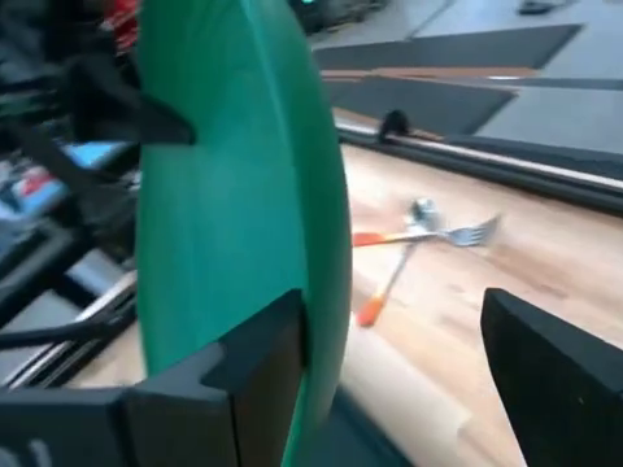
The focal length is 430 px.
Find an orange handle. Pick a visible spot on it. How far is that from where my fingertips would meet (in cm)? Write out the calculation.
Where the fingertips would meet: pixel (399, 309), depth ≈ 10.9 cm
Orange handle: pixel (371, 310), depth ≈ 43.6 cm
Ahead = object depth - fingertip depth = 43.6 - 10.9 = 32.7 cm
Right of the fingertips ≈ 0.3 cm
Down from the fingertips ≈ 5.7 cm
Straight-line distance = √(ahead² + right² + down²) = √(32.7² + 0.3² + 5.7²) = 33.2 cm
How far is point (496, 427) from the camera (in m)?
0.31
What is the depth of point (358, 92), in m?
2.75
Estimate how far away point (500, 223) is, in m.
0.44
